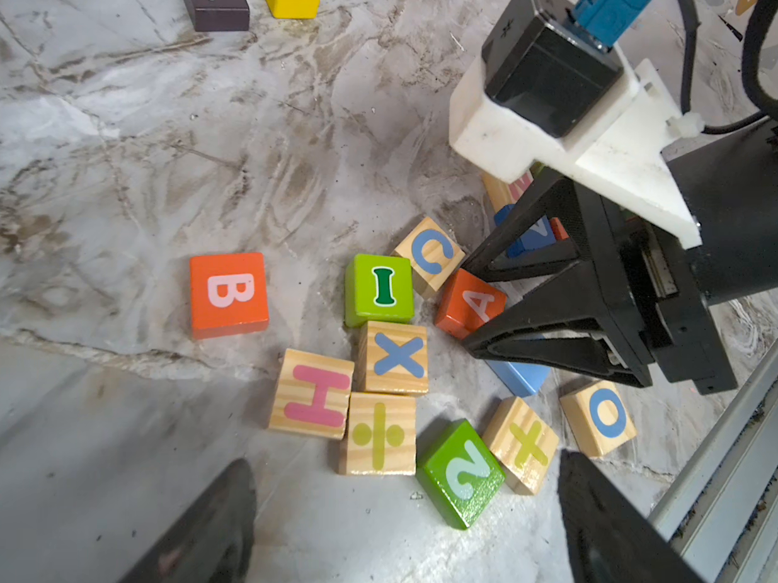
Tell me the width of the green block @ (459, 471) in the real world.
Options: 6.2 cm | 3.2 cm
3.2 cm
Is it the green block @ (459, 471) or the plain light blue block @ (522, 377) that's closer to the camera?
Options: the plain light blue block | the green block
the green block
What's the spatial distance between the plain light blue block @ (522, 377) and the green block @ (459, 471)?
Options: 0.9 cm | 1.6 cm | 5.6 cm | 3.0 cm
5.6 cm
